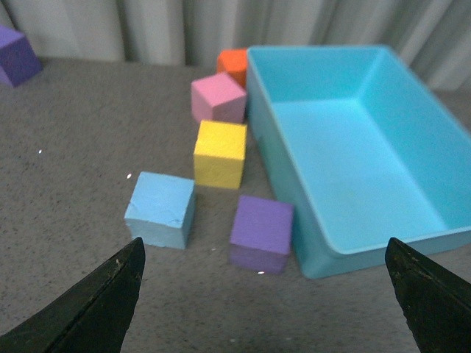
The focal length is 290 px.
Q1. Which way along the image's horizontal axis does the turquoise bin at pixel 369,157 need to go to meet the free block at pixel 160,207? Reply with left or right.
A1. left

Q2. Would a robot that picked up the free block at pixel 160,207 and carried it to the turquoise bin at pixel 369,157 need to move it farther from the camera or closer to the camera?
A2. farther

